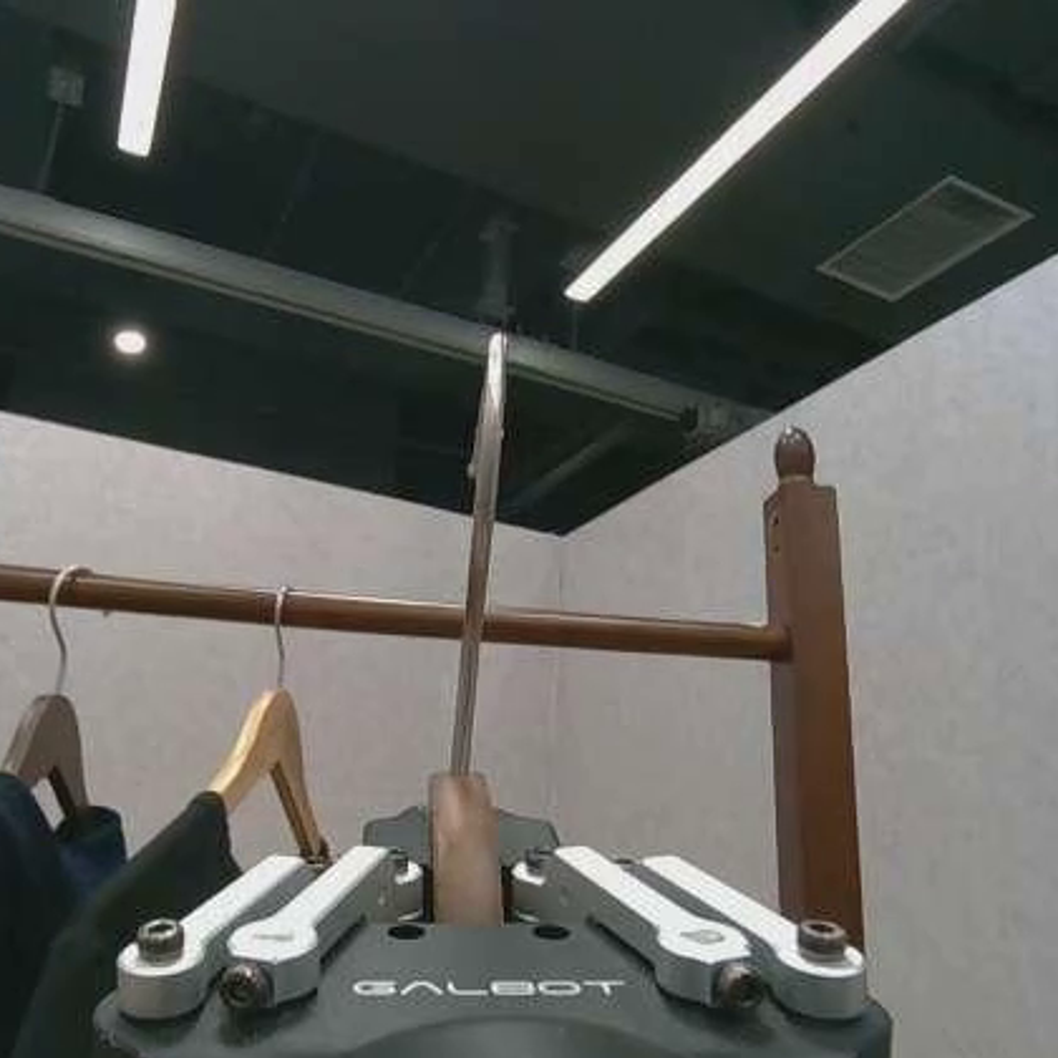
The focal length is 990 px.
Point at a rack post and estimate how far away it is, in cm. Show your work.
Location: (812, 744)
Edge pixels: (772, 689), (848, 685)
Apparent size = √((848 - 772)² + (689 - 685)²) = 76 px
Real size ≈ 4.6 cm
Depth = focal length × real size / apparent size = 990 × 4.6 / 76 = 59.9 cm
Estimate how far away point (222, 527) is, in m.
2.38
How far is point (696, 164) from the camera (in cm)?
320.6
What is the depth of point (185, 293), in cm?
514.3
